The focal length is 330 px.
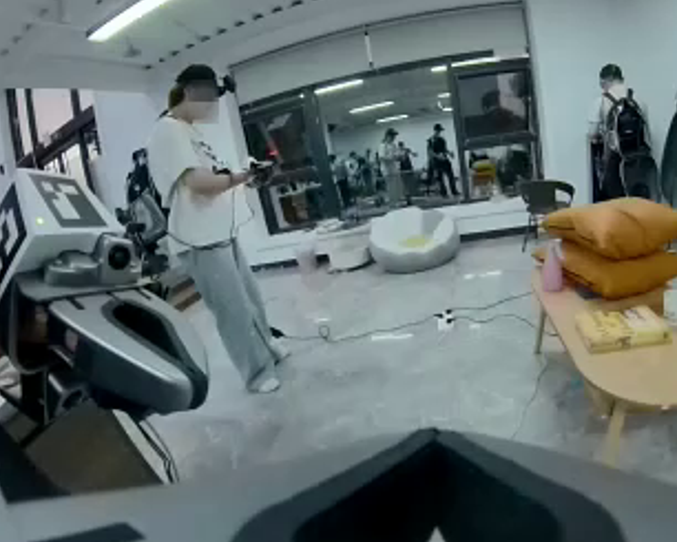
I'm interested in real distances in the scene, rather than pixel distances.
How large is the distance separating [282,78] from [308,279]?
2404 mm

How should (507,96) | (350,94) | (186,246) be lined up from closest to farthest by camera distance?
(186,246)
(507,96)
(350,94)

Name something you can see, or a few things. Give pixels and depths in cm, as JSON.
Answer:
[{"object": "book", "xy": [622, 332], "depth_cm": 66.5}]

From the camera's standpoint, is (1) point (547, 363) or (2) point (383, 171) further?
(2) point (383, 171)

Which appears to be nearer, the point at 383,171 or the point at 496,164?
the point at 496,164

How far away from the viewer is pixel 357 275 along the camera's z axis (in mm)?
3401

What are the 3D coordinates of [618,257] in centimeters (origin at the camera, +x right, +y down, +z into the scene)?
(86.2, -4.5, 80.3)

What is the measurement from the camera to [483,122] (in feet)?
11.13

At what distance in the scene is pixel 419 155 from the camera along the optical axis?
149.86 inches

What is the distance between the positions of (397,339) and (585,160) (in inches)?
117.14

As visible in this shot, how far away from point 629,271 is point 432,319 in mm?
1367

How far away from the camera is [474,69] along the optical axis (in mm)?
3179

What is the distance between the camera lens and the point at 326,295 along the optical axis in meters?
3.06

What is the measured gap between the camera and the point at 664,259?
766mm

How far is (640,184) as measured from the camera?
6.372 feet

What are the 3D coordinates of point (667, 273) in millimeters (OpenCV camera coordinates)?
(1069, 6, 760)

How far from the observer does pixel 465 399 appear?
131.3 centimetres

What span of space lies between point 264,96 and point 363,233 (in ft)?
7.06
